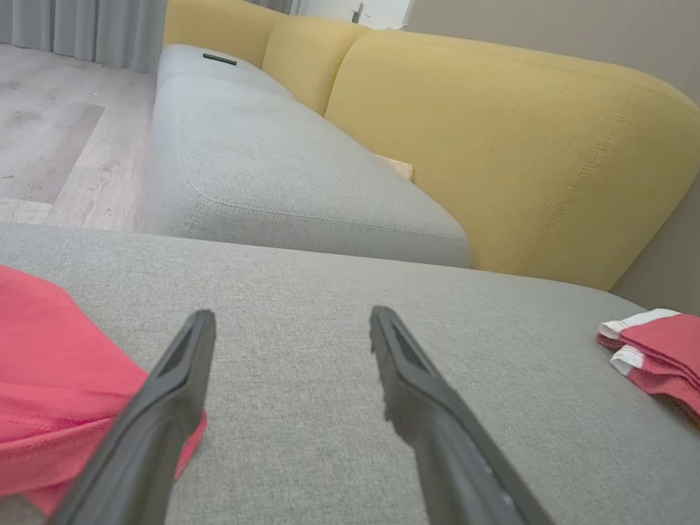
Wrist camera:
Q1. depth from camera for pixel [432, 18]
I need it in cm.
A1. Around 162.6 centimetres

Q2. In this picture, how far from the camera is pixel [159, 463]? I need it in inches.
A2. Around 2.5 inches

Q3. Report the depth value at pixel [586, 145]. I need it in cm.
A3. Around 70.0 centimetres

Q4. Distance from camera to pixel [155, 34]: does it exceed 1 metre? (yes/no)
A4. Yes

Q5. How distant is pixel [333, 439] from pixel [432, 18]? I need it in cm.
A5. Around 179.5 centimetres

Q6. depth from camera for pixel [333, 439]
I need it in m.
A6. Around 0.198 metres

